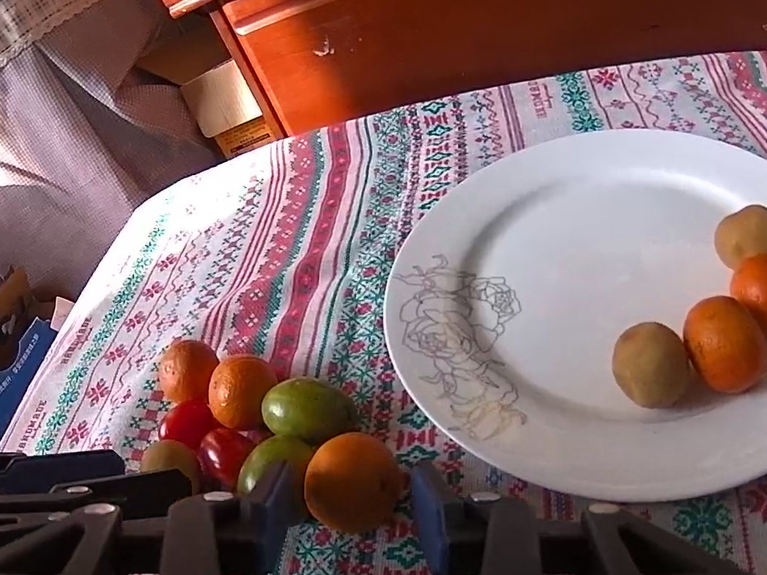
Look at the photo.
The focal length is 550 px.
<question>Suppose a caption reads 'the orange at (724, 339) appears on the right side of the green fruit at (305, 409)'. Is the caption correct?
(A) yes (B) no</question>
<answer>(A) yes</answer>
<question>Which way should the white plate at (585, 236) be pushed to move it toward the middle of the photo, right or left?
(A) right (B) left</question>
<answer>(B) left</answer>
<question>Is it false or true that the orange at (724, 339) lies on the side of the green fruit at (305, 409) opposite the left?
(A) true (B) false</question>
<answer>(A) true</answer>
